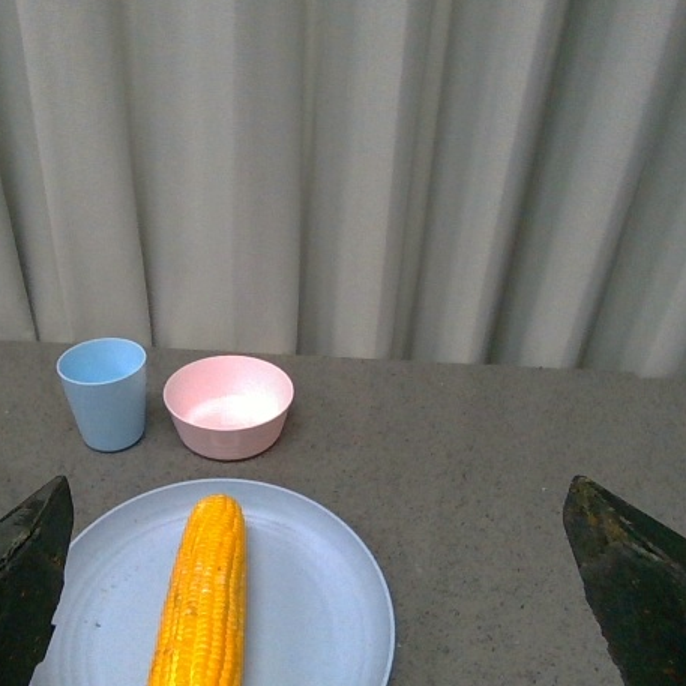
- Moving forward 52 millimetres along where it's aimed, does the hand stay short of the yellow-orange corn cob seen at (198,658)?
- yes
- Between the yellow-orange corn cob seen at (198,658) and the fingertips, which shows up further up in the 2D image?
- In the 2D image, the fingertips appear further up.
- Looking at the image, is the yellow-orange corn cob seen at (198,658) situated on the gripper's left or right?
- Left, as far as I can tell.
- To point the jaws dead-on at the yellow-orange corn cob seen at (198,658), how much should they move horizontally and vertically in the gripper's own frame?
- The gripper should go 40 millimetres left and 230 millimetres down.
